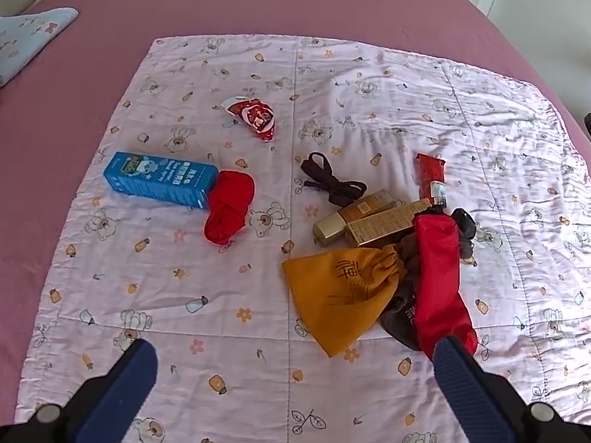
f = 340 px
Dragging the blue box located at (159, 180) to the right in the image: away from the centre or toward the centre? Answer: toward the centre
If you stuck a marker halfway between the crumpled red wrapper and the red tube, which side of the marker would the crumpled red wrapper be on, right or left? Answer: left
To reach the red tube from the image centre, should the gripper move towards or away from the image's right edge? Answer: towards
